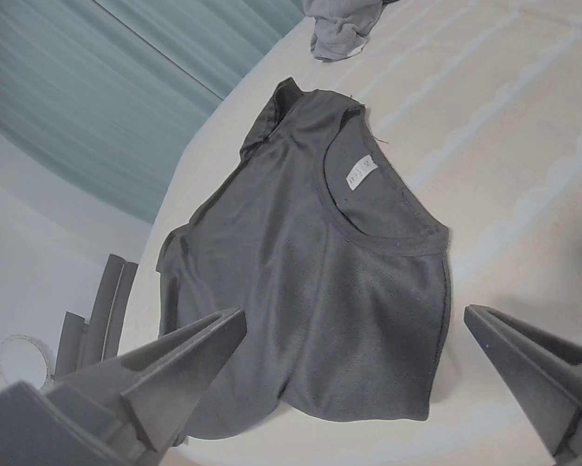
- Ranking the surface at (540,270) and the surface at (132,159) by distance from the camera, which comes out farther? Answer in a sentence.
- Checking the surface at (540,270) against the surface at (132,159), the farther from the camera turns out to be the surface at (132,159).
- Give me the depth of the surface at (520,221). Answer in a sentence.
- In this image, the depth of the surface at (520,221) is roughly 3.6 inches.
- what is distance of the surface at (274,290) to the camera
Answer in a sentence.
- From the viewpoint of this photo, the surface at (274,290) is 8.6 inches away.
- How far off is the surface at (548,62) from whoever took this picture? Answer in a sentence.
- The distance from the camera to the surface at (548,62) is 3.3 inches.
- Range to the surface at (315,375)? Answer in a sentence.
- The distance between the lens and the surface at (315,375) is 6.0 inches.
